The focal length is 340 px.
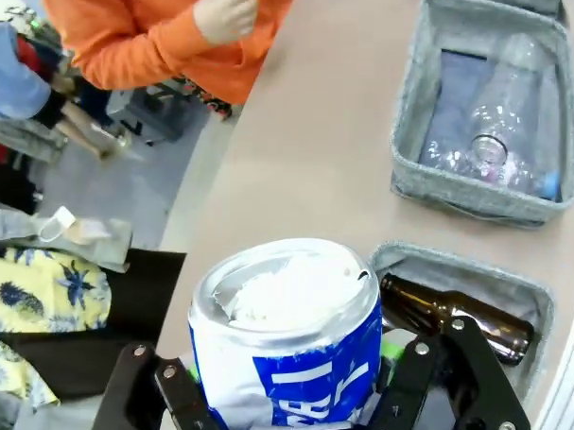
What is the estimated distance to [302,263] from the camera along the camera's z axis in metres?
0.105

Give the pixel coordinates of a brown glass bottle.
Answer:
(448, 314)

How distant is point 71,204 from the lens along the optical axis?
2409mm

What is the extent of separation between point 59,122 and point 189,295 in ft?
6.895

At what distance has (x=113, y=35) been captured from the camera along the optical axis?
20.00 inches

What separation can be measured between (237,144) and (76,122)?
204.4cm

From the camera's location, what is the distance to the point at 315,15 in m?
0.594

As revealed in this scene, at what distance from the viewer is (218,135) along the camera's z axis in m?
1.817

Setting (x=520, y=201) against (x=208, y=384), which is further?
(x=520, y=201)

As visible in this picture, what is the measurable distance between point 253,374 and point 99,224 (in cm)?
65.7

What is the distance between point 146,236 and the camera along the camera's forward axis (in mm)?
1893

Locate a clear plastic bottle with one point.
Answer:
[495,129]

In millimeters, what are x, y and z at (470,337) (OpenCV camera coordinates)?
(60, 40, 95)

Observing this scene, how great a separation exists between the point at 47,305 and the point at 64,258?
10.3 cm

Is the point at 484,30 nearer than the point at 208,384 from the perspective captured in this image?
No

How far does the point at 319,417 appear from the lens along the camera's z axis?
0.271 feet

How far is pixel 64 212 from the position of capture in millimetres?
567

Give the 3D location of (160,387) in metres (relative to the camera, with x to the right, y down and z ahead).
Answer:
(-0.039, 0.053, 0.090)
